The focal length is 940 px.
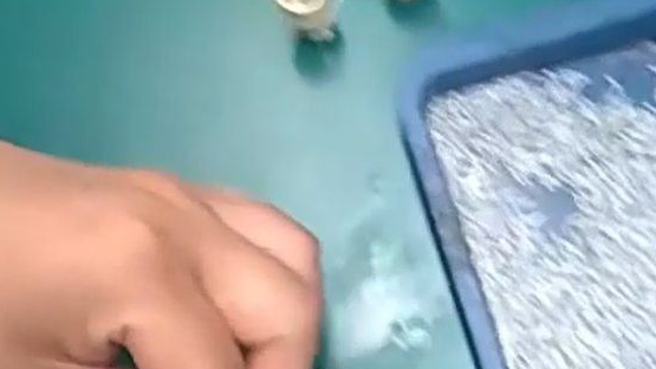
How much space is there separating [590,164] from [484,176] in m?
0.040

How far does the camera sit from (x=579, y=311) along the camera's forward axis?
333mm

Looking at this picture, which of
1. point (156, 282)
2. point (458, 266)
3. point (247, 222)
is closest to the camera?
point (156, 282)

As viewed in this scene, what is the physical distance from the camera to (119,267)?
0.738 ft

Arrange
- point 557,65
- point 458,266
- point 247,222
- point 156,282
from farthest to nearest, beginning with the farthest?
point 557,65 > point 458,266 > point 247,222 > point 156,282

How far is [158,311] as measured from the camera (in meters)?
0.225

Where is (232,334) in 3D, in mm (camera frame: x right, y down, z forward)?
(-25, 39, 245)

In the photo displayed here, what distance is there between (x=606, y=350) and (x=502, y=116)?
93 mm

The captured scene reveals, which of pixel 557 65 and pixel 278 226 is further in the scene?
pixel 557 65

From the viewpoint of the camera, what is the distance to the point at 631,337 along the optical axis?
0.330 m

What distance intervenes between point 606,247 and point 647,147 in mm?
41

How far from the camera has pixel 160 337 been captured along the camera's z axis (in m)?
0.227

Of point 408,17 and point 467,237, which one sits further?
point 408,17

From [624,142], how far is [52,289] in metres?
0.220

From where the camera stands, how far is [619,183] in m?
0.346

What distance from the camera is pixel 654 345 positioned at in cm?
33.0

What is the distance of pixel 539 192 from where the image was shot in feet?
1.145

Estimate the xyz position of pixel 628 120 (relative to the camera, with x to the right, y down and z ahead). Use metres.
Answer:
(0.113, -0.024, 0.351)

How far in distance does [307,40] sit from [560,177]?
11.0 centimetres

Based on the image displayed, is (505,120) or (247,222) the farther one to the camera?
(505,120)

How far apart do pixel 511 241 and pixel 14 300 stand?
0.596ft

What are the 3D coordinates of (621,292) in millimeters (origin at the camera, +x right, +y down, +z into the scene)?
(106, 39, 335)

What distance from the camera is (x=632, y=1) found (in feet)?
1.142
